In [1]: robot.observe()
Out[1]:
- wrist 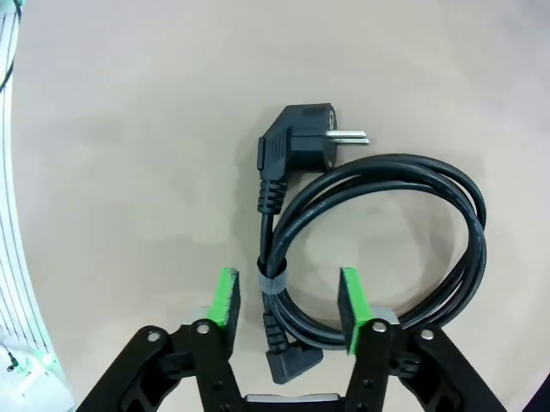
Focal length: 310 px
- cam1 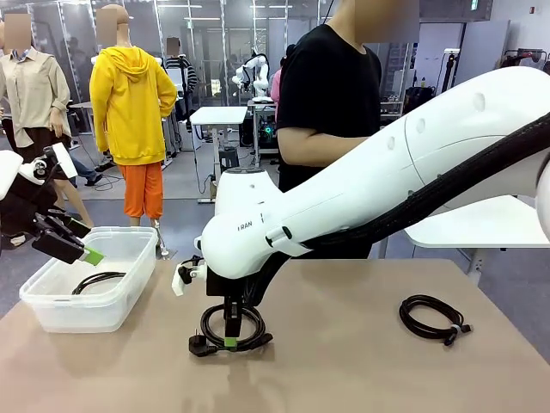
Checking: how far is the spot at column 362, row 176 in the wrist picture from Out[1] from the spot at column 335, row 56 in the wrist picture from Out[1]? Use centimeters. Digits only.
7.3
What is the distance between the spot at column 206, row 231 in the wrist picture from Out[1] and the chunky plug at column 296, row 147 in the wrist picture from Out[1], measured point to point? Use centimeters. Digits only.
8.5
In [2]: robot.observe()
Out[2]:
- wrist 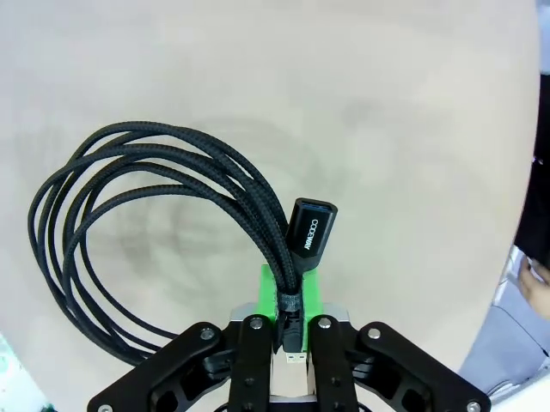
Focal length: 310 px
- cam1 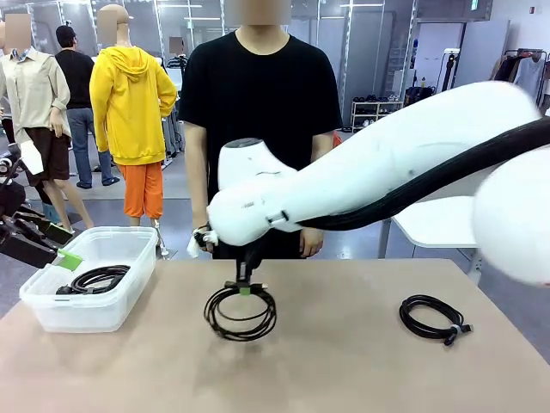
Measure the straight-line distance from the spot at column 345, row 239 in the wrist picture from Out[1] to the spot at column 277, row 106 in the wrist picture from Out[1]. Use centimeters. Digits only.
9.3
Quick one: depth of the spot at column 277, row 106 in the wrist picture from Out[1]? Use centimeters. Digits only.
17.2
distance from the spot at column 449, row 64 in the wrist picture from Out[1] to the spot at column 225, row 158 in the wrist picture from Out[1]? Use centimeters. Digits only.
15.4
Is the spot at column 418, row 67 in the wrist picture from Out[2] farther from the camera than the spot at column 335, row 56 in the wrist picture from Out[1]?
Yep.
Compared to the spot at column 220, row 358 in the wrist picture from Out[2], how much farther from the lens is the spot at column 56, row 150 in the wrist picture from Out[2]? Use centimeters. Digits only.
9.1
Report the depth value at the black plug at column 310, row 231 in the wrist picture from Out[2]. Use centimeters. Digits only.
12.5
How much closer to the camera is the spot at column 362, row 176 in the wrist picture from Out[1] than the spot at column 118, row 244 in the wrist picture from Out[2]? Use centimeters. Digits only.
6.5
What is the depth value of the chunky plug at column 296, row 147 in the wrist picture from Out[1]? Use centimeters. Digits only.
15.0
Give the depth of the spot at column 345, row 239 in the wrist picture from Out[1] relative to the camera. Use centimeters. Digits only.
19.6
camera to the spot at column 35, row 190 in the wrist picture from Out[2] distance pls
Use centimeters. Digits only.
19.4
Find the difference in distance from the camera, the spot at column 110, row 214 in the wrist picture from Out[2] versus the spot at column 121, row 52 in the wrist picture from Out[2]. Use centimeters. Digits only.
4.1
